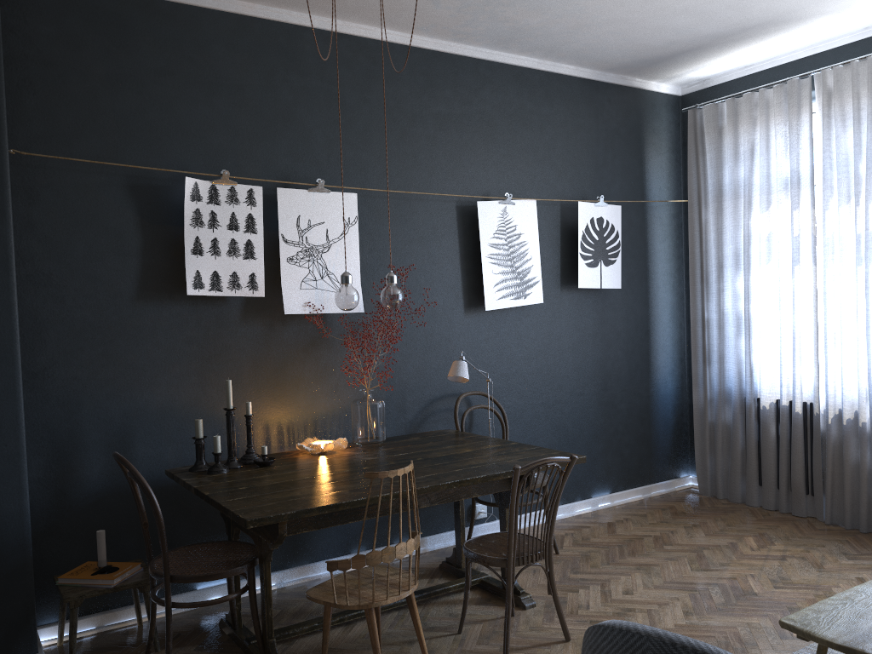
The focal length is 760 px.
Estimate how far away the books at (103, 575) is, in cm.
325.3
